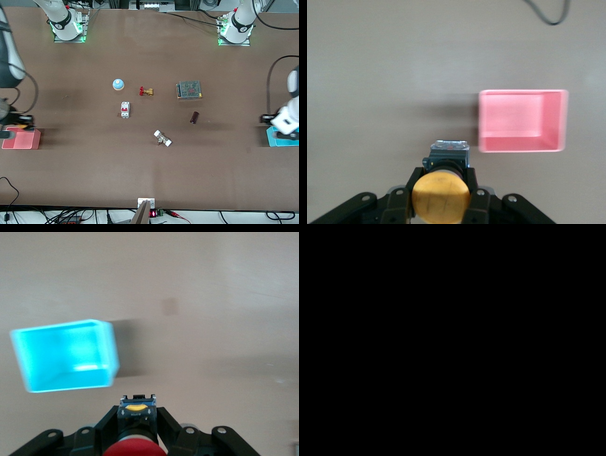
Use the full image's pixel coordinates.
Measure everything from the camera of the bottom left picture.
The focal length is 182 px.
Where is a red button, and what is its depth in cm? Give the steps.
Pixel: (135, 449)
Opposite edges: (109, 446), (160, 446)
Apparent size = 160 - 109 = 51 px
Physical size ≈ 2.6 cm
Depth = focal length * physical size / apparent size = 182 * 2.6 / 51 = 9.3 cm
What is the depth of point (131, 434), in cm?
10.6
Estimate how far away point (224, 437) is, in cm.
9.3
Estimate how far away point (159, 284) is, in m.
0.316
